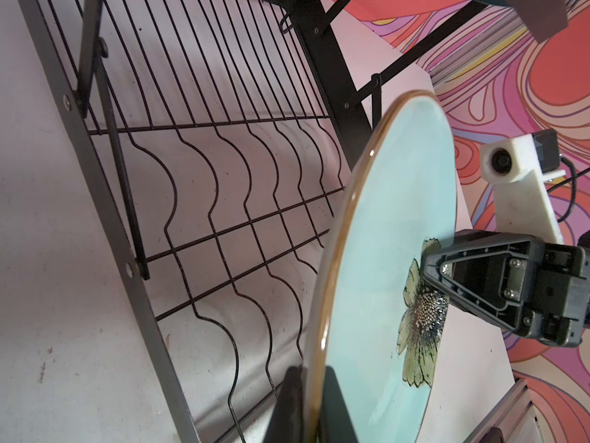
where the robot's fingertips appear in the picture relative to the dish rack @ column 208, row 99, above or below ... below
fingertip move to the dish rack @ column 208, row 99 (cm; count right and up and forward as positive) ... [-9.0, 6.6, 22.8]
